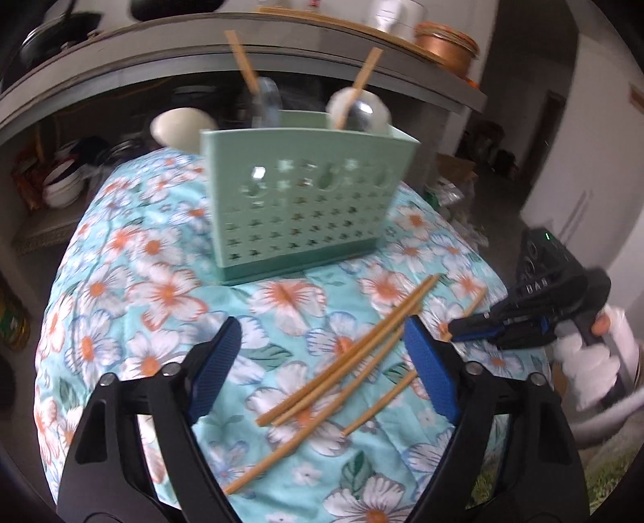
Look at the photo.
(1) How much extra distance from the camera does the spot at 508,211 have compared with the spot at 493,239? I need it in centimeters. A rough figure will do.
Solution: 50 centimetres
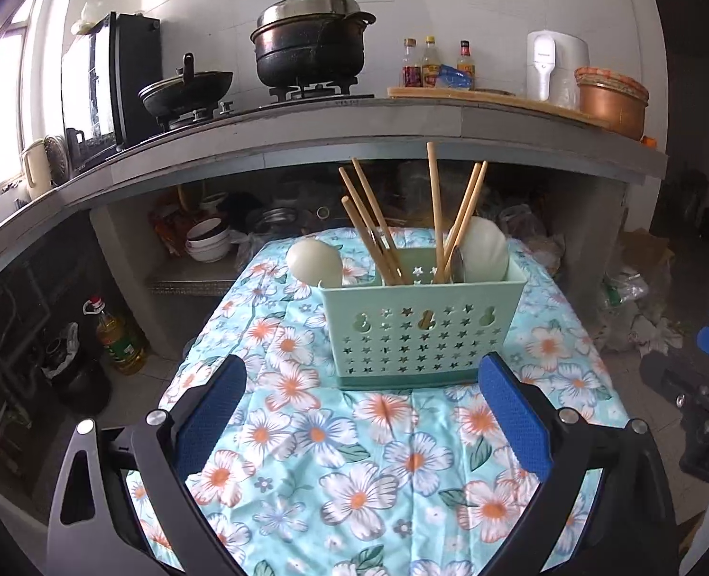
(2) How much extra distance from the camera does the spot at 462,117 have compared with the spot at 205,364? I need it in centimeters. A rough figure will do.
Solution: 9 centimetres
